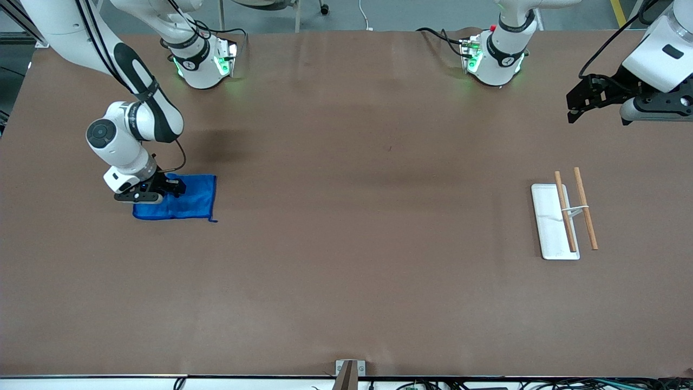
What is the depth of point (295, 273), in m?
1.064
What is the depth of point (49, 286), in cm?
106.0
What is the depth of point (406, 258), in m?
1.071
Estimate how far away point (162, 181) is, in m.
1.030
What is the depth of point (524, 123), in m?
1.234
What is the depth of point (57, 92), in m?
1.312
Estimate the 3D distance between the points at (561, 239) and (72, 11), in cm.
133.2
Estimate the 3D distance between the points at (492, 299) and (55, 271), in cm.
131.3
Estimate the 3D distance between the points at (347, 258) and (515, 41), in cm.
85.0
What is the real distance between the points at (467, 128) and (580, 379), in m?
0.808
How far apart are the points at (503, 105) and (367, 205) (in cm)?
61.1
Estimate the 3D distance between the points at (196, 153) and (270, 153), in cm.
25.5
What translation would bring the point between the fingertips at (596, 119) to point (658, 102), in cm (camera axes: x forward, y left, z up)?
-5.7, -6.1, 1.6
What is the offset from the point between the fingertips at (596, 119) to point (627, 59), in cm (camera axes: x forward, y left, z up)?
-18.6, 9.2, 3.6
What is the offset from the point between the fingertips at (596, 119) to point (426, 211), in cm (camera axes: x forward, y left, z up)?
48.8, 19.3, -18.7
